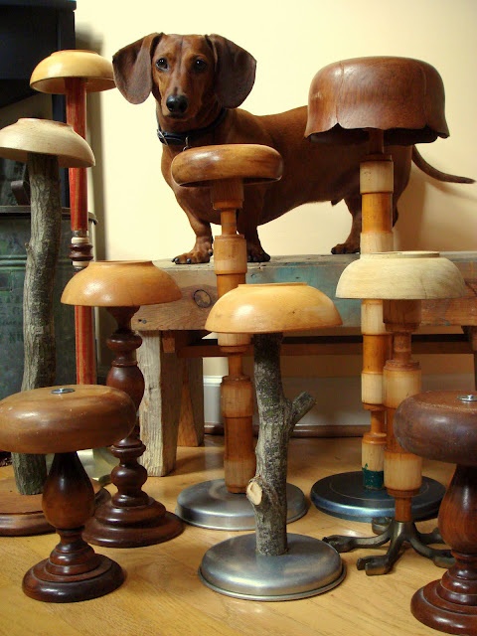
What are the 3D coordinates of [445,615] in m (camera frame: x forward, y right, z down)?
(1.08, 0.28, 0.40)

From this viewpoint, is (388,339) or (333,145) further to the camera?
(333,145)

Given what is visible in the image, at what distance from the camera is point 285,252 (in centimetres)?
229

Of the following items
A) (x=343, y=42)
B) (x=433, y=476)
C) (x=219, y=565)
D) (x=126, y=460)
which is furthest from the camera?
(x=343, y=42)

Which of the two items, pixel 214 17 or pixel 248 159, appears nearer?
pixel 248 159

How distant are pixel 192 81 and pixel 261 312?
0.71m

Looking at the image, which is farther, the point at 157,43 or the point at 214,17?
the point at 214,17

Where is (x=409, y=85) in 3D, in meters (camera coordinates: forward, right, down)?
(1.34, 0.28, -0.38)

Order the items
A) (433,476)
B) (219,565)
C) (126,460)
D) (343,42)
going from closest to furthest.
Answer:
1. (219,565)
2. (126,460)
3. (433,476)
4. (343,42)

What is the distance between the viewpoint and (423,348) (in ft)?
6.12

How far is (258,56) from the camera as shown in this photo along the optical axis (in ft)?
7.26

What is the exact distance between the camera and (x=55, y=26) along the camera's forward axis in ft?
7.35

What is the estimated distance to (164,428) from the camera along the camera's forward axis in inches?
72.1

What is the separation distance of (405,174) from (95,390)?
1.06 m

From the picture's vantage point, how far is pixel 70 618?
1155mm

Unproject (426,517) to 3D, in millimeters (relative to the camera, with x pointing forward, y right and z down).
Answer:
(1531, 357, 377)

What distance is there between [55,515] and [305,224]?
1.30 metres

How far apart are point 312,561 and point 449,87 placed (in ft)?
4.65

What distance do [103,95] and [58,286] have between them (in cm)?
60

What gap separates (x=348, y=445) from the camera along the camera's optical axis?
2.14m

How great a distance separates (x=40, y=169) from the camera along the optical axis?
4.96 ft

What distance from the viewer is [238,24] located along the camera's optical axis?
2.22m

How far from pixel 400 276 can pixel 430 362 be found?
1.18 meters
